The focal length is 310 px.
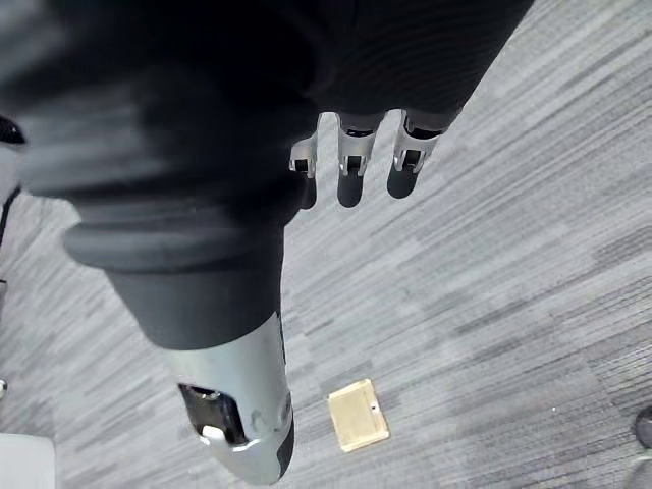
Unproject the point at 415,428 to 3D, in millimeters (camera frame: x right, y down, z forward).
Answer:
(194, 347, 616)

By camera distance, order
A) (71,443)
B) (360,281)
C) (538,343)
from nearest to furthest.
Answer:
(538,343) → (360,281) → (71,443)

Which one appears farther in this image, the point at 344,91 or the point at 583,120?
the point at 583,120

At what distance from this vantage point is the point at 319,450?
72.0 cm

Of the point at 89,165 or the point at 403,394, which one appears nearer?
the point at 89,165

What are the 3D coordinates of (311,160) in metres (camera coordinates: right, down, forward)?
(-0.004, -0.048, 0.155)

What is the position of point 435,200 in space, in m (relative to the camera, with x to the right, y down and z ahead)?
(0.269, -0.127, 0.708)

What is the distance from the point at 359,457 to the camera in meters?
0.665

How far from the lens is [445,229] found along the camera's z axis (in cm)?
68.0

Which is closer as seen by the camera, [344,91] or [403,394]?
[344,91]

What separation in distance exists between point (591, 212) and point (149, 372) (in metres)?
1.408

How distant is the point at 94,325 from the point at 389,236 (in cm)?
158.7

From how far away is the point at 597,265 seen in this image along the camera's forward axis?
0.521 meters

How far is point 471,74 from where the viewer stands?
7.8cm

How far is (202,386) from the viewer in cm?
6.3

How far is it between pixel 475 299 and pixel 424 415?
0.253m

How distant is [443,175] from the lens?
713 millimetres

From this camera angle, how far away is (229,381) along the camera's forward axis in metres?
0.065

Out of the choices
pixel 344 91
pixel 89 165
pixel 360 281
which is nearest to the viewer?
pixel 89 165

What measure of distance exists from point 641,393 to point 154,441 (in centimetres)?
129.7

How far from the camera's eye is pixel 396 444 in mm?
628

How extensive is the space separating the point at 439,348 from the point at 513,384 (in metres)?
0.135

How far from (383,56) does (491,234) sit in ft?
2.159
